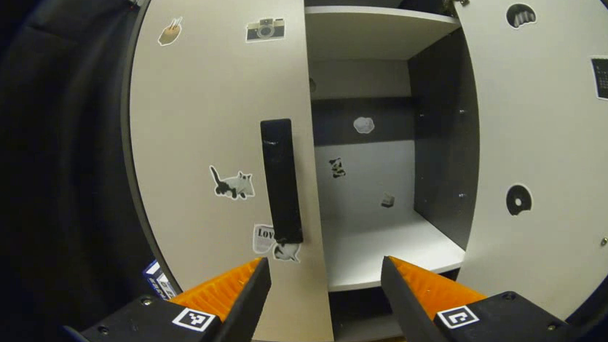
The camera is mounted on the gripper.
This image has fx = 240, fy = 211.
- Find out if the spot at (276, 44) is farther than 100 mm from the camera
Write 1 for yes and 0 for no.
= 1
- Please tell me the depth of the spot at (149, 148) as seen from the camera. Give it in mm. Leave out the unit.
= 262
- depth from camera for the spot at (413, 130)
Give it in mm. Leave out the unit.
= 525
